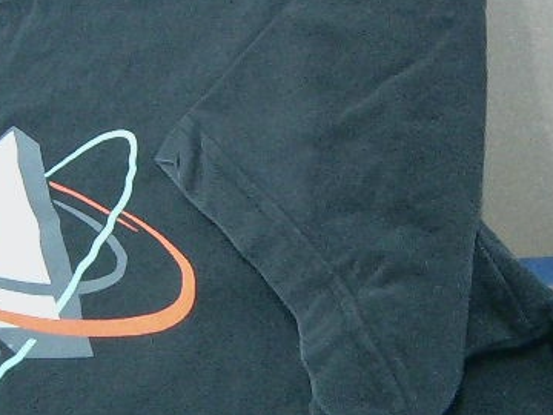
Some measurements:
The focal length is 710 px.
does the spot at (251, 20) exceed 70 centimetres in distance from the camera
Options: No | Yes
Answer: No
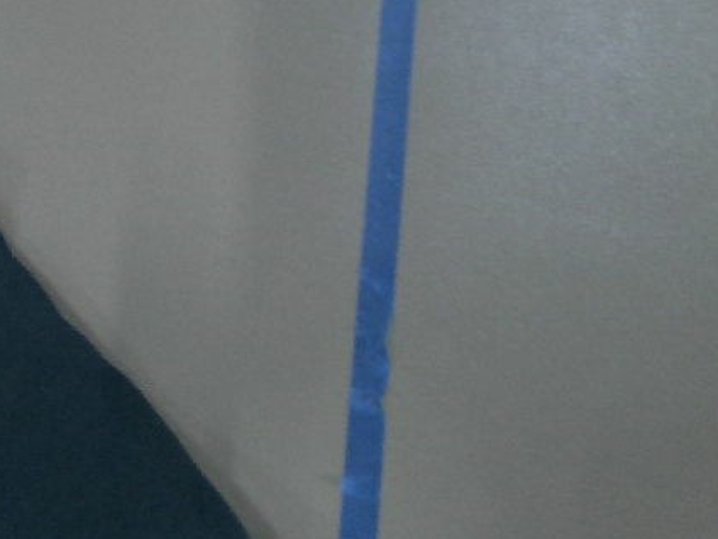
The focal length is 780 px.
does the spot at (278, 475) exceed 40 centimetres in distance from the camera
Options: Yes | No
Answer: No
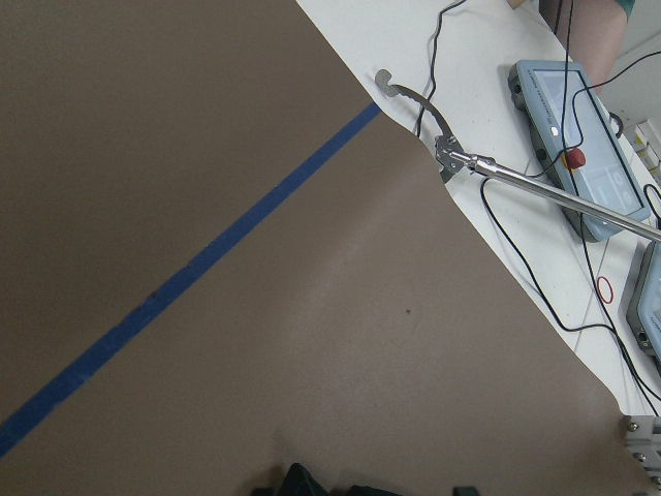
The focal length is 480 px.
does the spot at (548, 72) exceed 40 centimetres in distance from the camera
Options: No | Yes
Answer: Yes
